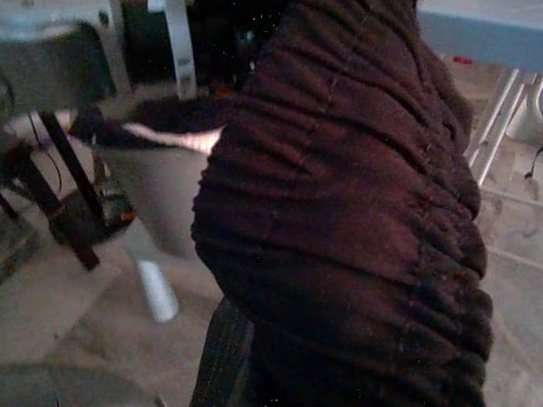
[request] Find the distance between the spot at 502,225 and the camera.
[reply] Approximately 107.0 centimeters.
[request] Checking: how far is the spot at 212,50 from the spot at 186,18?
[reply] Approximately 1.9 centimeters.
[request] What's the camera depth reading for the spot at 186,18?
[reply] Approximately 18.0 centimeters.
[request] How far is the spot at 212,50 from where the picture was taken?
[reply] Approximately 19.3 centimeters.
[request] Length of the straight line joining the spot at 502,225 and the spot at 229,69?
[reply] Approximately 111.3 centimeters.
